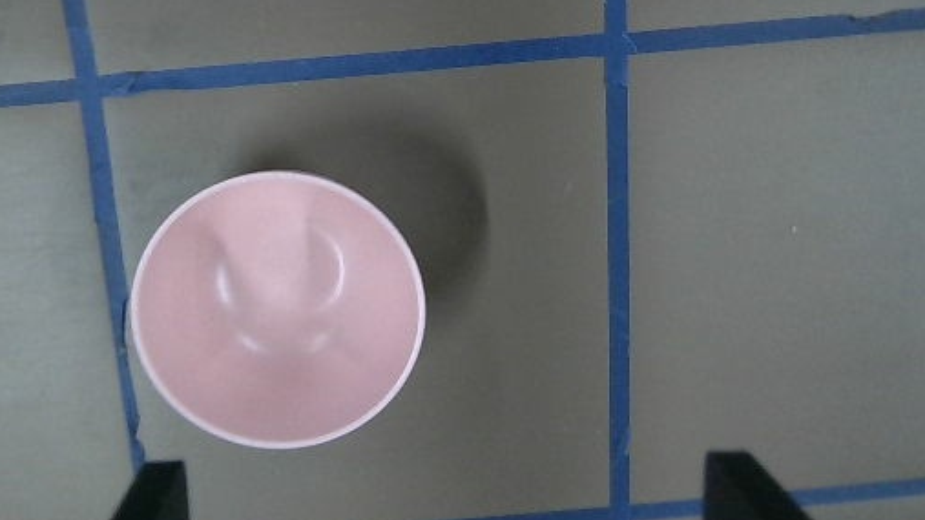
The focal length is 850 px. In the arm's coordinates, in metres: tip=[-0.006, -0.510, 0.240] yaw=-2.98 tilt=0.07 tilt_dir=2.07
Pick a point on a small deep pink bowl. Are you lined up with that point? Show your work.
Small deep pink bowl: pixel (278, 305)
Where the gripper would land: (401, 239)
Error right in the image ≈ -0.056 m
Error up in the image ≈ -0.044 m
Image right, in the arm's axes = (cos(yaw), sin(yaw)) = (cos(-2.98), sin(-2.98)) = (-0.987, -0.161)
Image up, in the arm's axes = (-sin(yaw), cos(yaw)) = (0.161, -0.987)
Move = error right × image right + error up × image up = -0.056 × (-0.987, -0.161) + (-0.044) × (0.161, -0.987) = (0.048, 0.052) m
Goal = tip + move = (-0.006, -0.510) + (0.048, 0.052) = (0.042, -0.458) m
Length of the move = √(0.048² + 0.052²) = 0.071 m
Lined up (within 0.02 m)? 0.071 ≥ 0.02, so no
